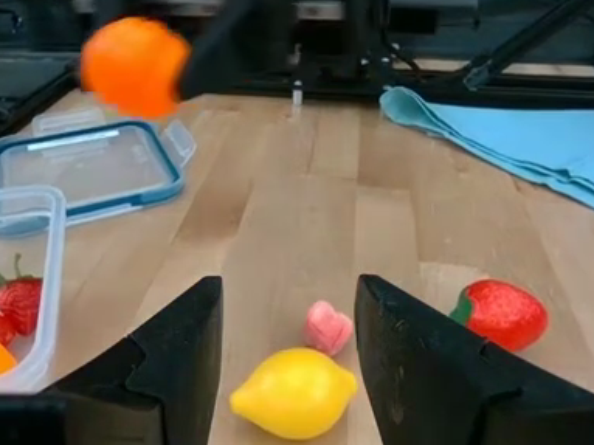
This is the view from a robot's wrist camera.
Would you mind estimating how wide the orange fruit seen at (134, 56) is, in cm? 4.7 cm
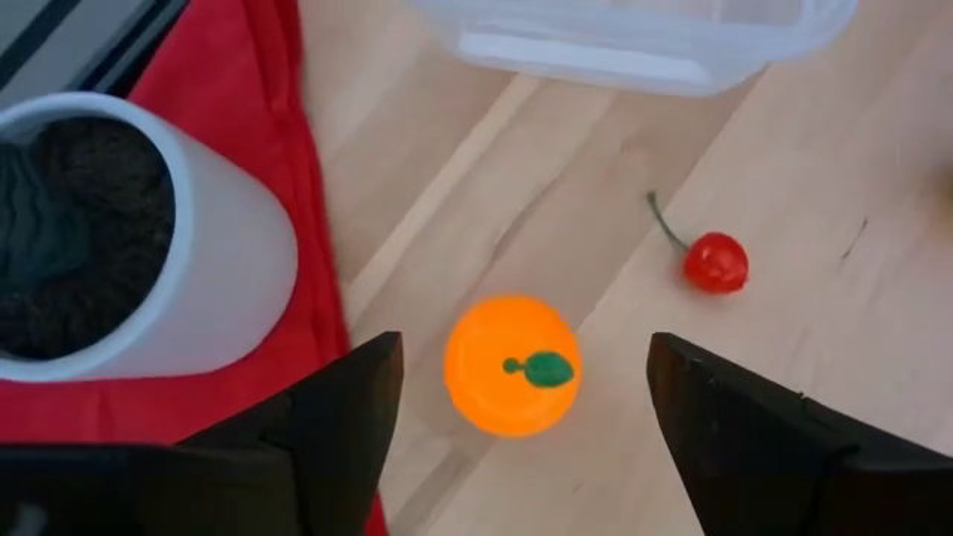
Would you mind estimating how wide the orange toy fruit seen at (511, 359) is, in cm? 4.8 cm
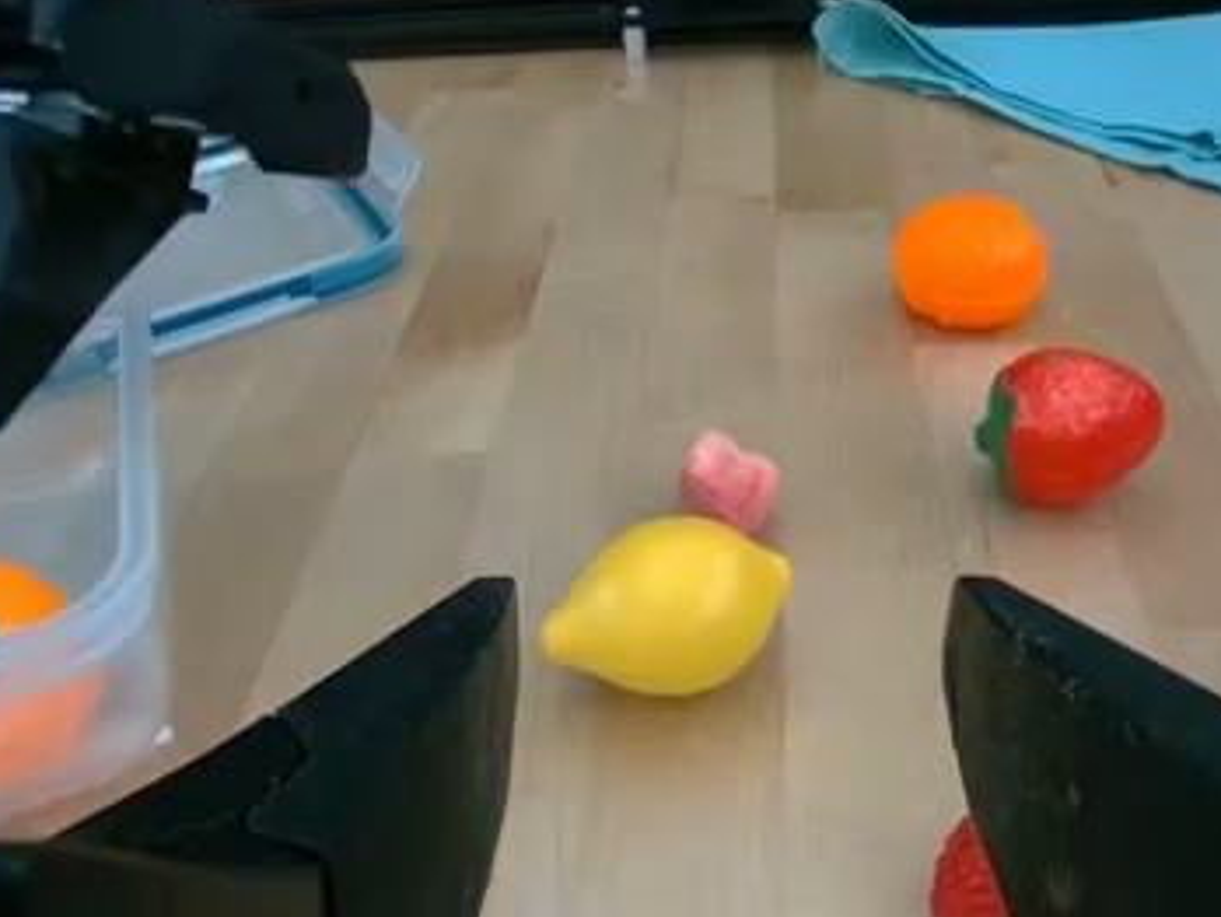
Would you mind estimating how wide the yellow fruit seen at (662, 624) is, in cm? 4.5 cm
